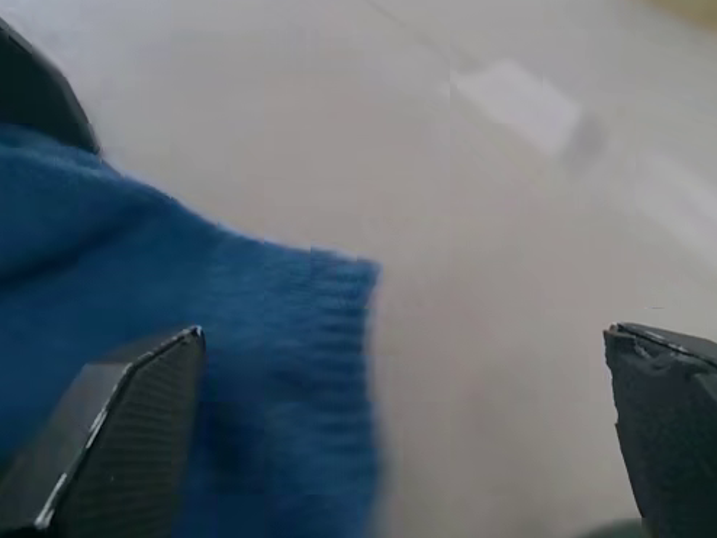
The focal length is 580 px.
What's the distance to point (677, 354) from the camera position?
Point (677, 354) is at a depth of 7.8 centimetres.
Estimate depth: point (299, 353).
The z-distance from the camera to point (299, 353) is 11.8 centimetres.
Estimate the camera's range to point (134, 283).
The z-distance from the camera to point (134, 283) is 12.8 centimetres.
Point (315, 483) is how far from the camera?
In this image, the depth of point (315, 483) is roughly 10.2 centimetres.
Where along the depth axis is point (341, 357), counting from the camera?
Point (341, 357) is at a depth of 11.9 centimetres.
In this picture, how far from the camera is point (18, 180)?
The estimated depth of point (18, 180) from the camera is 11.8 centimetres.
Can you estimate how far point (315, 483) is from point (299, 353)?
Point (315, 483) lies at a distance from point (299, 353) of about 2.7 centimetres.
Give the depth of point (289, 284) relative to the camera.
From the lens, point (289, 284) is about 13.0 centimetres away.
